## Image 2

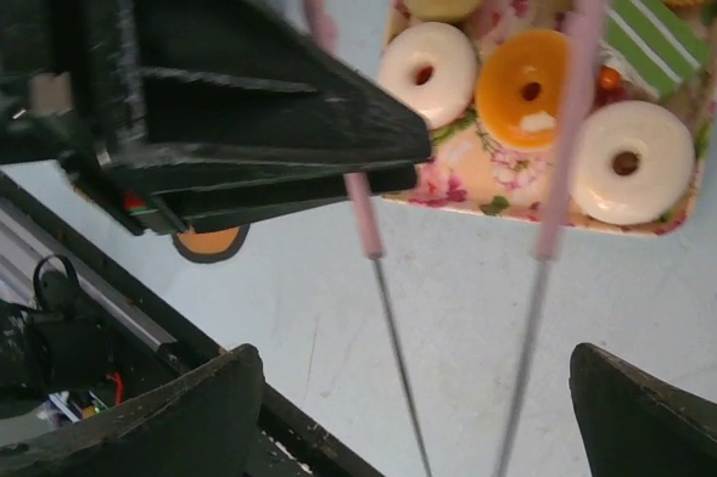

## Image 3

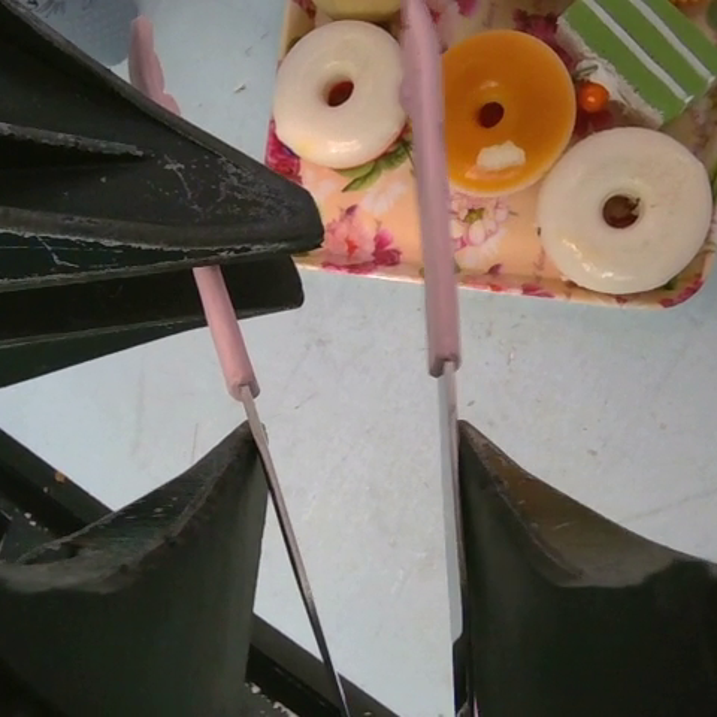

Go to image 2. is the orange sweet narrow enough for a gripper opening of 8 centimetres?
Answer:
Yes
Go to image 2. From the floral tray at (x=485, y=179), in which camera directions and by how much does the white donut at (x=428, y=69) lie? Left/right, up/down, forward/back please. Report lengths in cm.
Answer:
Left by 3.9 centimetres, up by 7.0 centimetres, back by 1.0 centimetres
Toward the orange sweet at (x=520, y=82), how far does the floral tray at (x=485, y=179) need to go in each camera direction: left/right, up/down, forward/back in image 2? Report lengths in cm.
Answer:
Right by 1.6 centimetres, up by 4.9 centimetres, back by 4.2 centimetres
